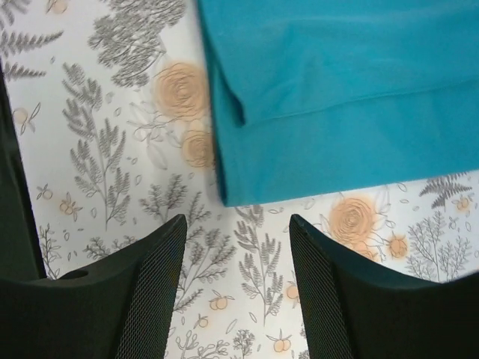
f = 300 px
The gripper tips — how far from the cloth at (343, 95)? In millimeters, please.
Around 147 millimeters, I'd say.
